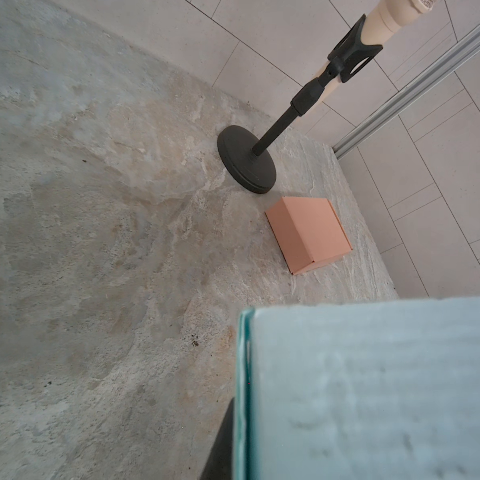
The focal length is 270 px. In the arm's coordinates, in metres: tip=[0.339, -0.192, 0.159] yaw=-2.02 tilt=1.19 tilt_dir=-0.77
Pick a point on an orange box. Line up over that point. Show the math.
Orange box: at (308, 231)
Spot straight below the gripper: (249, 410)
Gap right in the picture ≈ 0.199 m
Gap up in the picture ≈ 0.248 m
Picture right, in the arm's axes = (cos(yaw), sin(yaw)) = (cos(-2.02), sin(-2.02)) = (-0.434, -0.901)
Picture up, in the arm's axes = (-sin(yaw), cos(yaw)) = (0.901, -0.434)
Move = gap right × picture right + gap up × picture up = 0.199 × (-0.434, -0.901) + 0.248 × (0.901, -0.434) = (0.137, -0.287) m
New position = tip + move = (0.339, -0.192) + (0.137, -0.287) = (0.476, -0.479) m
Distance to move = √(0.137² + (-0.287)²) = 0.318 m
Lined up before the move (within 0.02 m)? 0.318 ≥ 0.02, so no
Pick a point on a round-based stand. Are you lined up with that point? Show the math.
Round-based stand: at (252, 169)
Spot straight below the gripper: (249, 410)
Gap right in the picture ≈ 0.108 m
Gap up in the picture ≈ 0.332 m
Picture right, in the arm's axes = (cos(yaw), sin(yaw)) = (cos(-2.02), sin(-2.02)) = (-0.434, -0.901)
Picture up, in the arm's axes = (-sin(yaw), cos(yaw)) = (0.901, -0.434)
Move = gap right × picture right + gap up × picture up = 0.108 × (-0.434, -0.901) + 0.332 × (0.901, -0.434) = (0.252, -0.241) m
New position = tip + move = (0.339, -0.192) + (0.252, -0.241) = (0.591, -0.433) m
Distance to move = √(0.252² + (-0.241)²) = 0.349 m
Lined up (within 0.02 m)? 0.349 ≥ 0.02, so no
